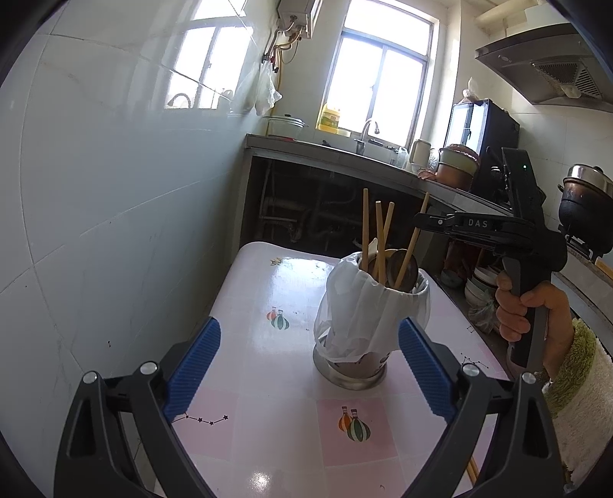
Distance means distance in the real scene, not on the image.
What distance is there between point (404, 135) and point (288, 86)? Answer in a sentence. The Euclidean distance from point (404, 135) to point (288, 86) measures 996 mm.
What distance is there between point (308, 366) and point (191, 232)? Answer in a sentence. The Euclidean distance from point (308, 366) to point (191, 232) measures 610 mm.
What distance is there between point (419, 295) and point (368, 308)? Answer in a sentence. The Euclidean distance from point (419, 295) to point (368, 308) measures 60 mm.
Depth comparison between point (288, 86) and point (308, 366): which is farther? Answer in a sentence. In terms of distance to the camera, between point (288, 86) and point (308, 366) the larger belongs to point (288, 86).
does point (191, 232) sit closer to the lens than point (404, 135) does
Return a boolean. true
am i right that point (132, 134) is further from camera than point (368, 308)
Return a boolean. true
